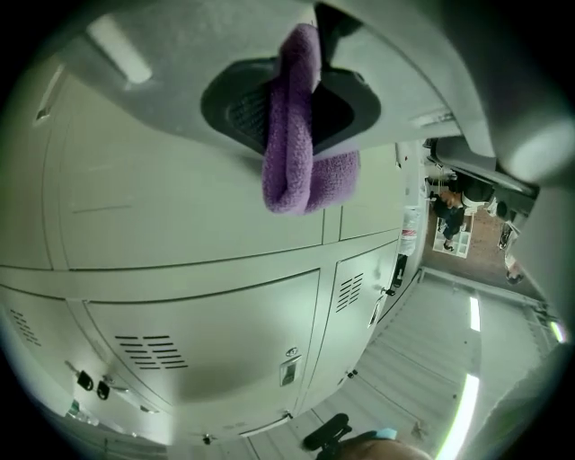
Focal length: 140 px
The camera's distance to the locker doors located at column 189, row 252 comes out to 3.6 in.
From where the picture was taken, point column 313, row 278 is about 6.3 in away.
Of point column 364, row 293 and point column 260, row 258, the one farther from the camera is point column 364, row 293.
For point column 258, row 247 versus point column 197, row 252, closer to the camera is point column 197, row 252.
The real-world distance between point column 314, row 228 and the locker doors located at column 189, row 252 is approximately 4.7 in.
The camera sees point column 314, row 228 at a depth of 5.8 in.
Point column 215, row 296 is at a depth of 4.1 in.
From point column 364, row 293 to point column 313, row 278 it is 6.9 in.
